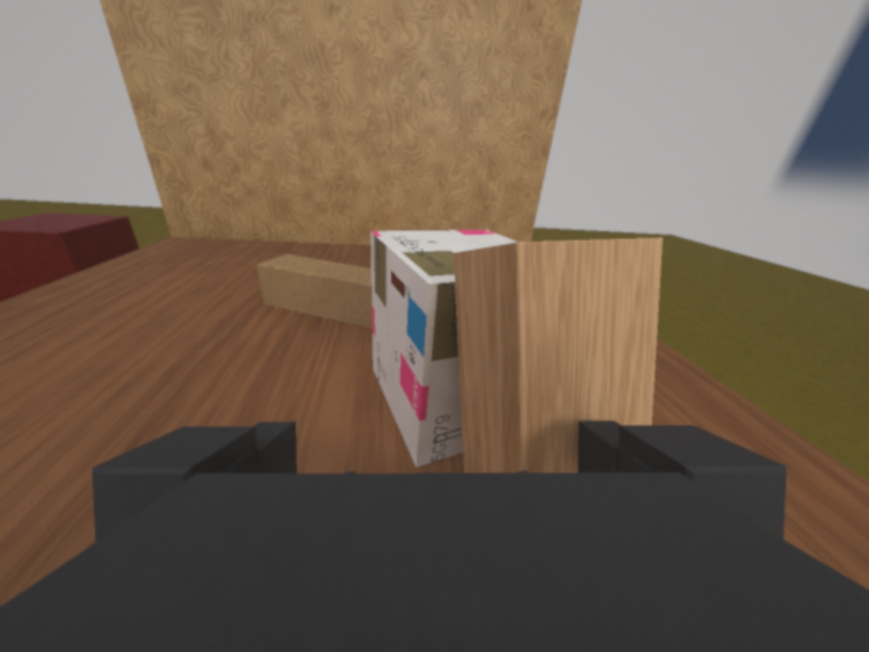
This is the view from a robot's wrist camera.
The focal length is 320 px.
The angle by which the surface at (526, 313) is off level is 71 deg.
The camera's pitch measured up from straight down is 62 deg.
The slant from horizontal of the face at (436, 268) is 0 deg.
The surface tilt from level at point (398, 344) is 90 deg.
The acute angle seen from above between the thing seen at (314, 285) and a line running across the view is 17 deg.
